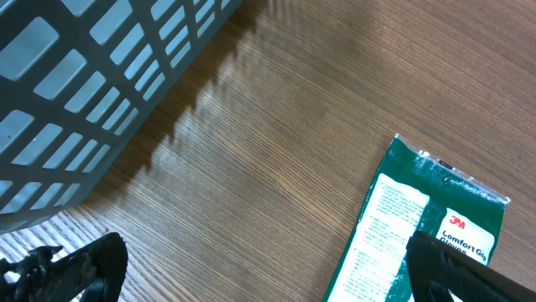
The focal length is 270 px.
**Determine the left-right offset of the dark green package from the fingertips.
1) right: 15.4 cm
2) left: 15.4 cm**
1)

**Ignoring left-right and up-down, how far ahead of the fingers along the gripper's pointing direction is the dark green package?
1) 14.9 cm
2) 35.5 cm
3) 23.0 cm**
1)

